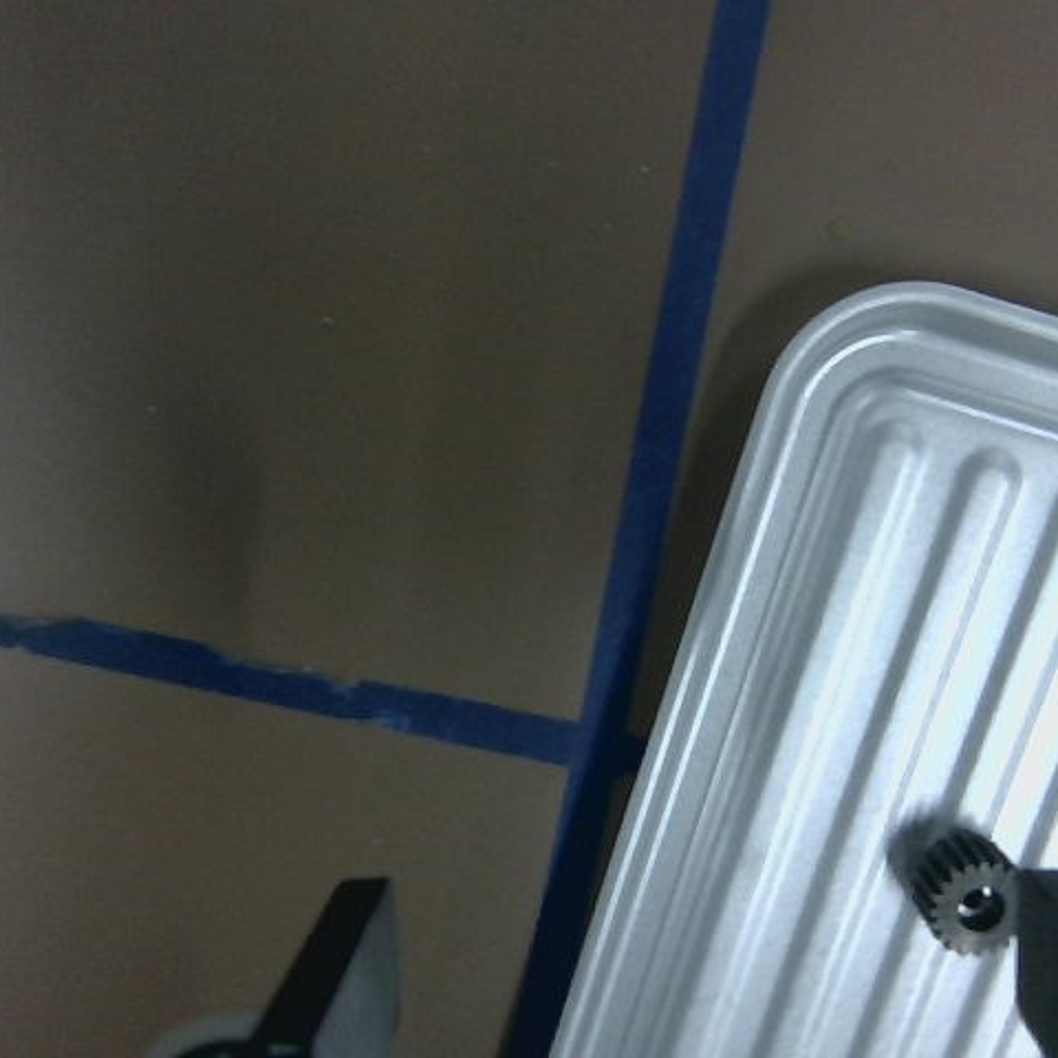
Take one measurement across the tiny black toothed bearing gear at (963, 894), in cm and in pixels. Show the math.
Real span ≈ 2.4 cm
Edges: (963, 829), (963, 953)
Apparent span = 953 - 829 = 124 px
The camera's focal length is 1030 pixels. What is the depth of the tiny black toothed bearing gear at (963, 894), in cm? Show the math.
Depth = focal length · real span / apparent span = 1030 · 2.4 / 124 = 19.9 cm
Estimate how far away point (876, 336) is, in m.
0.201
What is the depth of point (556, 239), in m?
0.204
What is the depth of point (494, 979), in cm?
22.6
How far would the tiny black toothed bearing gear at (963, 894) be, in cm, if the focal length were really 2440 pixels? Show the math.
Depth = focal length · real span / apparent span = 2440 · 2.4 / 124 = 47.2 cm
